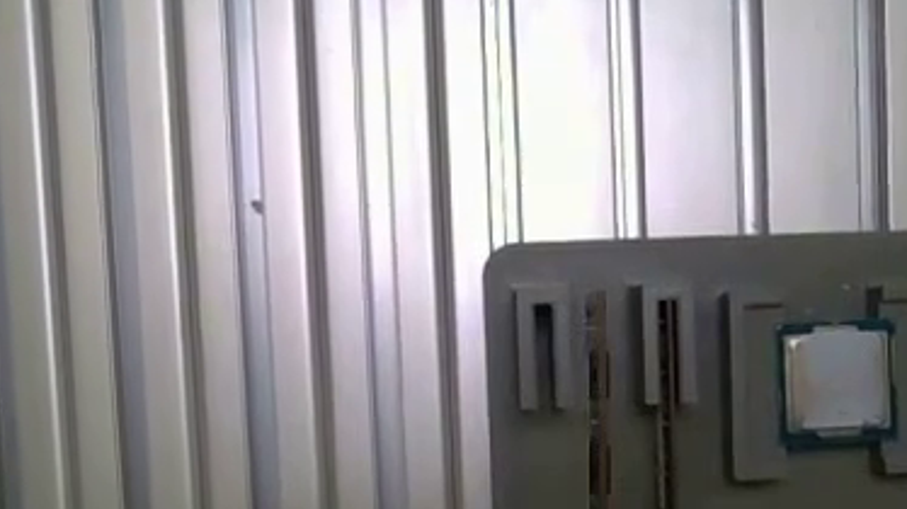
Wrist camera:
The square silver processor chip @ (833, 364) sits 28.6 cm from the camera.
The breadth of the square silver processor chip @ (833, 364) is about 3.2 cm.
